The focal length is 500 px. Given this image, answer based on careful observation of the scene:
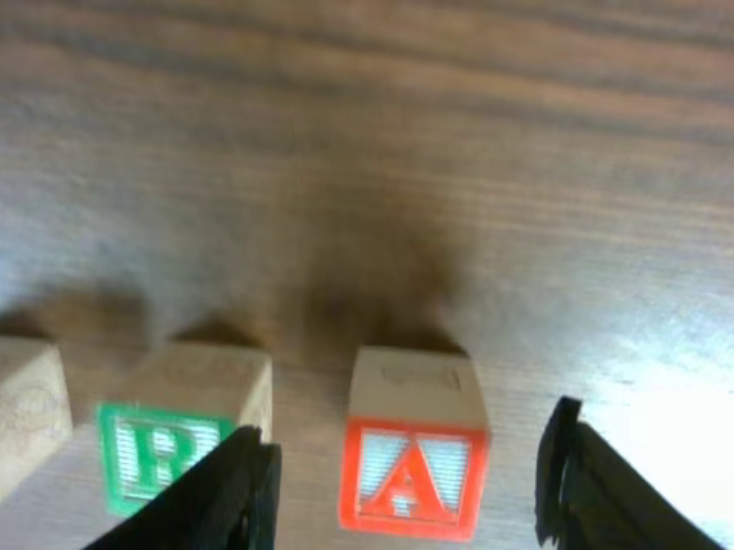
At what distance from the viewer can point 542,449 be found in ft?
0.300

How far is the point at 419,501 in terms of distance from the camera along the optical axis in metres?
0.108

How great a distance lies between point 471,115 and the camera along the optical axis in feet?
0.363

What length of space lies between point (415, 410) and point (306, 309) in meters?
0.040

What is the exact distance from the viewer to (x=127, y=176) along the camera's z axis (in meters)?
0.121

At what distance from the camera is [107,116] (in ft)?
0.382

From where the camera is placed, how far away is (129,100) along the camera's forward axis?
0.115 meters

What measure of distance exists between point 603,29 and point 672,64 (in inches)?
0.68

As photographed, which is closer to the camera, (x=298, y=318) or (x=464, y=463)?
(x=464, y=463)

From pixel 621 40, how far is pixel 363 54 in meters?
0.055

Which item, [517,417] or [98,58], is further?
[517,417]

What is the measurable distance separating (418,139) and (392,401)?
0.059 meters

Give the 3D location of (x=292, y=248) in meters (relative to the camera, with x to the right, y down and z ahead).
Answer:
(-0.018, -0.007, 0.124)

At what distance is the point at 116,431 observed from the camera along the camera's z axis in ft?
0.353

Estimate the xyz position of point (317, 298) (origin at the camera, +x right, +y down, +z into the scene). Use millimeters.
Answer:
(-13, 6, 128)

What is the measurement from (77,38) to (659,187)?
13.7cm

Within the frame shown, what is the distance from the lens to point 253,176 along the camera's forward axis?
0.389ft

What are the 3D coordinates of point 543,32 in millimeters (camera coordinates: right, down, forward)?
(38, -52, 104)

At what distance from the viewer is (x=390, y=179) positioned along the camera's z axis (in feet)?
0.382

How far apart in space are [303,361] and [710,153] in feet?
0.362

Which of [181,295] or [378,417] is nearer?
[378,417]
